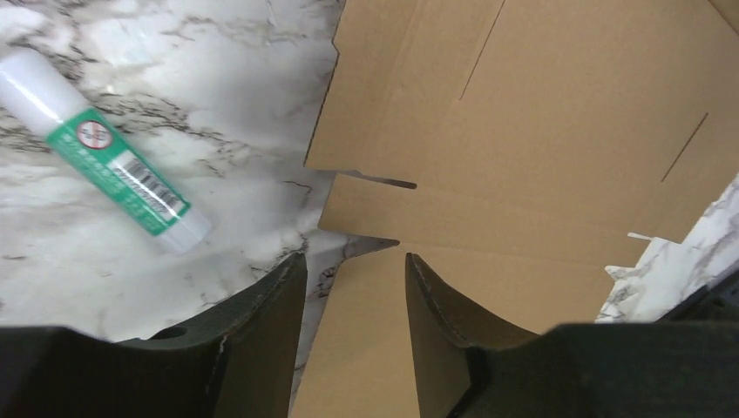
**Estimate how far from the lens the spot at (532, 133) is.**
7.3 in

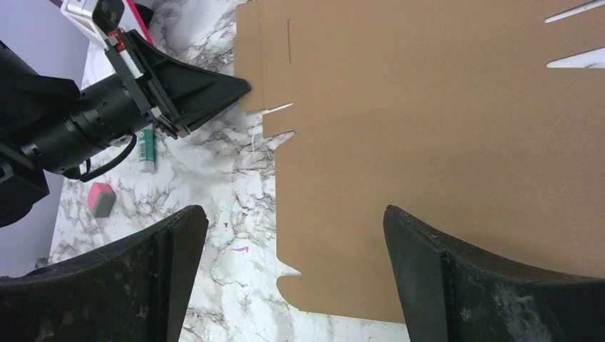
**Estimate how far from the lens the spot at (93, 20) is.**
11.0 in

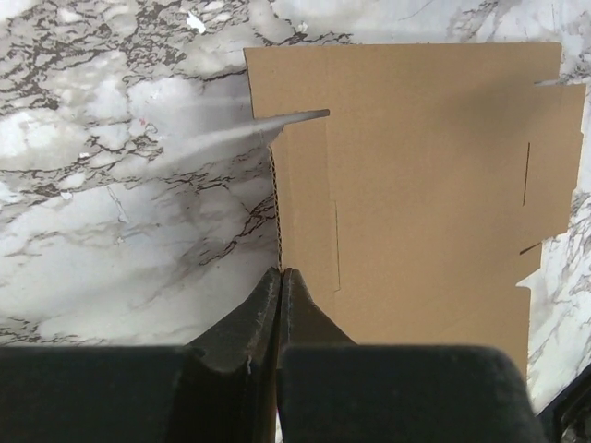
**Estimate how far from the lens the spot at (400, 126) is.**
8.5 in

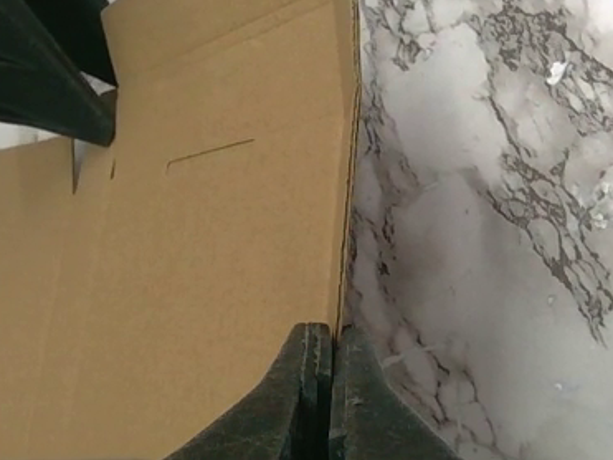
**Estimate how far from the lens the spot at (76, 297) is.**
10.2 in

